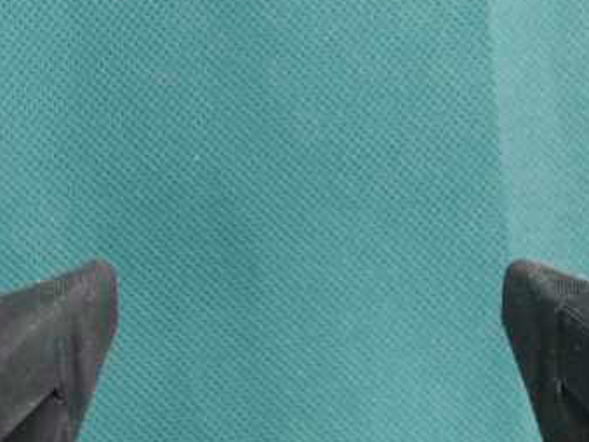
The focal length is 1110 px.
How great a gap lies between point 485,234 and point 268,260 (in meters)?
0.042

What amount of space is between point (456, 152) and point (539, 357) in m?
0.076

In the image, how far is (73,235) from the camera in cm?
21.3

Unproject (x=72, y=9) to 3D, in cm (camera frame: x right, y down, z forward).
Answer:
(-4.3, -4.1, 21.3)

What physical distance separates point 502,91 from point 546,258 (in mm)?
33

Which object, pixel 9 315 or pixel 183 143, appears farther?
pixel 183 143

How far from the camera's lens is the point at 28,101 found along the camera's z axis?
21.3cm

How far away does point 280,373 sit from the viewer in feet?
0.703

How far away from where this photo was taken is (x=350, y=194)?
214mm

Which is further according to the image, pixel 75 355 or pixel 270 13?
pixel 270 13

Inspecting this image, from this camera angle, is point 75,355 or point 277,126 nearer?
point 75,355

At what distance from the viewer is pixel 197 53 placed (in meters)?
0.214

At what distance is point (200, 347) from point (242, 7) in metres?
0.066

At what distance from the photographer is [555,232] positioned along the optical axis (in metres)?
0.215

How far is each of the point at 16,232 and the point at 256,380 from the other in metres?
0.054

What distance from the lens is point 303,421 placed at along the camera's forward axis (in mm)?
214

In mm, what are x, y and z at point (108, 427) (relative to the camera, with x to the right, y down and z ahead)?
(-36, 40, 213)

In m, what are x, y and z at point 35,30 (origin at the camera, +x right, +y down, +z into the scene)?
(-0.050, -0.037, 0.213)

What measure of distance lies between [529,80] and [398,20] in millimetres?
28

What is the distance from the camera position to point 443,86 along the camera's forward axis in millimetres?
215

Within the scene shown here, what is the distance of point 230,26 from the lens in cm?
21.4
